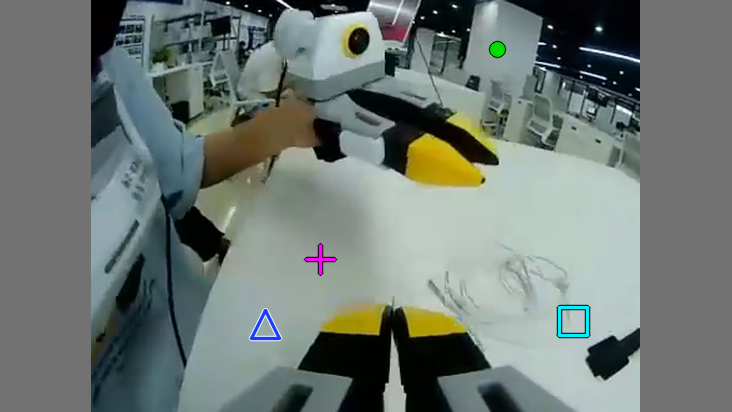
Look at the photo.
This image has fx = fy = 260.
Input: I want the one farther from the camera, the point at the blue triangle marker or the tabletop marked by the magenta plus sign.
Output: The tabletop marked by the magenta plus sign is more distant.
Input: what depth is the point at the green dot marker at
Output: It's 353.1 cm away.
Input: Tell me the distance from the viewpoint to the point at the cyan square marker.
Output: Looks like 15.2 cm.
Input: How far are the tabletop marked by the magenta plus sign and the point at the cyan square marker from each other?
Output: Best guess: 22.4 cm.
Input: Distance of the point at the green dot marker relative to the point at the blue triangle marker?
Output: About 496.9 cm.
